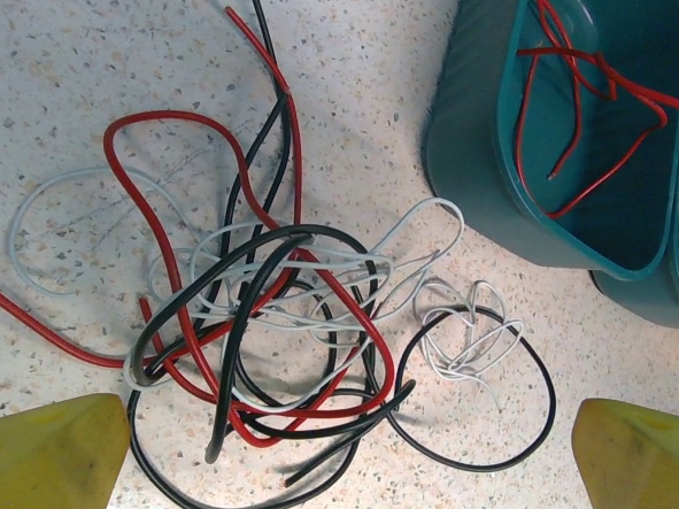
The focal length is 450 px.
Question: The spot at [8, 207]: more than 0.097 m from the lens or not? Reply YES or NO.
Answer: YES.

Question: Work out how far the spot at [408, 231] is from the spot at [588, 480]. Use a full sentence.
Answer: Between the spot at [408, 231] and the spot at [588, 480], the distance is 0.172 m.

Question: Distance of the spot at [408, 231] from the lens? Use a full sentence.
Answer: Looking through the camera, the spot at [408, 231] is about 0.250 m away.

Question: From the camera, how far is the spot at [452, 468]? Use a full sentence.
Answer: From the lens, the spot at [452, 468] is about 0.255 m away.

Question: Tell me which of the spot at [586, 36] and the spot at [424, 185] sits nearer to the lens. Use a full sentence.
Answer: Of the spot at [586, 36] and the spot at [424, 185], the shallower in depth is the spot at [424, 185].

Question: What's the depth of the spot at [588, 480] in this frame? Tell me briefly.
Answer: The spot at [588, 480] is at a depth of 0.089 m.

Question: Please compute the straight-line distance between the spot at [452, 468] and the spot at [586, 36]. Use a full sentence.
Answer: From the spot at [452, 468] to the spot at [586, 36] it is 0.337 m.

